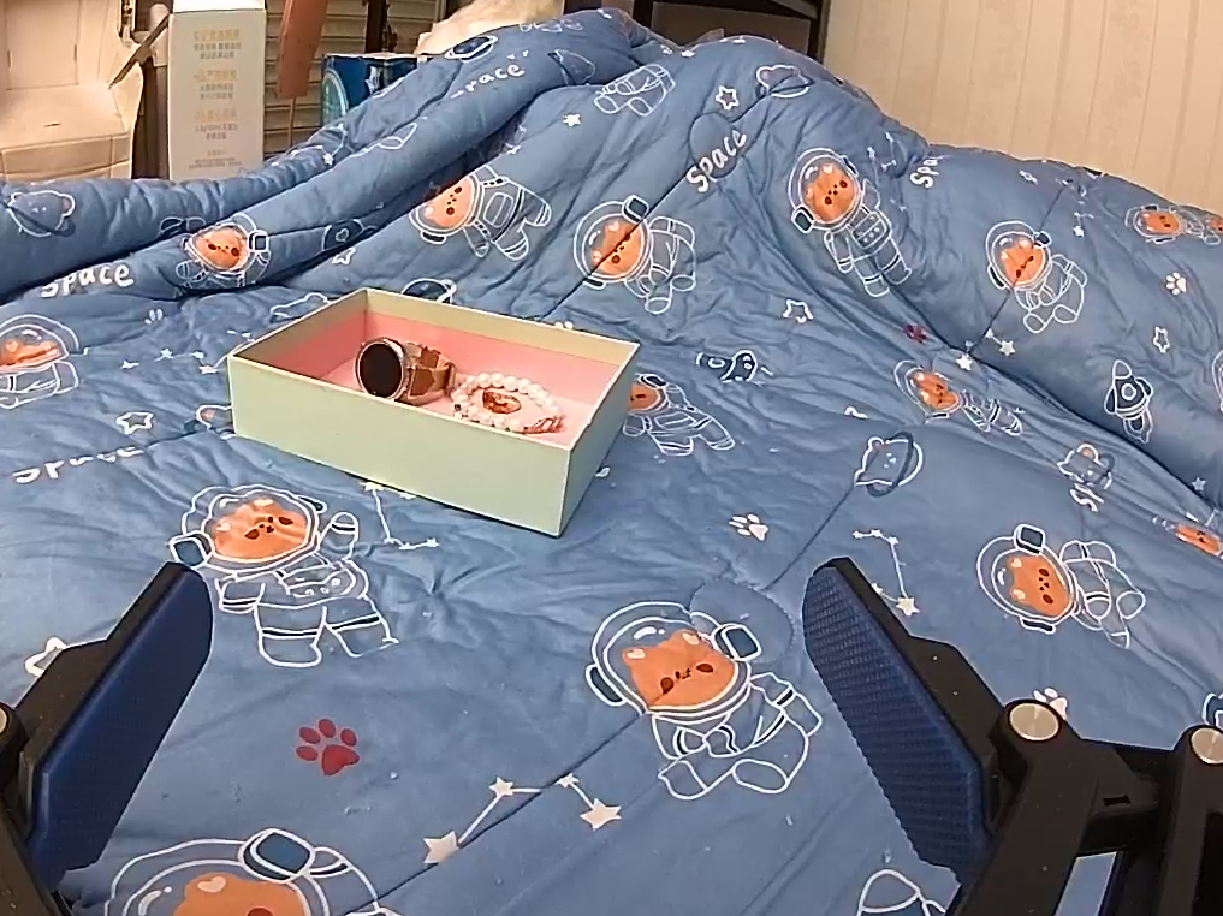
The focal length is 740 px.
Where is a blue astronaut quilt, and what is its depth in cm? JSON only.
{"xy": [494, 832], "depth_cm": 19.5}
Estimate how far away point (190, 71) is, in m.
0.745
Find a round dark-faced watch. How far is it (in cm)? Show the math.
Location: (401, 372)
Endpoints: (356, 361), (452, 382)
Apparent size = sqrt((452 - 356)^2 + (382 - 361)^2) = 98 px
Actual size ≈ 6.2 cm
Distance = focal length * actual size / apparent size = 740 * 6.2 / 98 = 46.8 cm
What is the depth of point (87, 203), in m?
0.503
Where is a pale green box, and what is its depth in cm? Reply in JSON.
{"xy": [528, 480], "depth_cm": 34.0}
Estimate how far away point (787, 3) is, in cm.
122.4
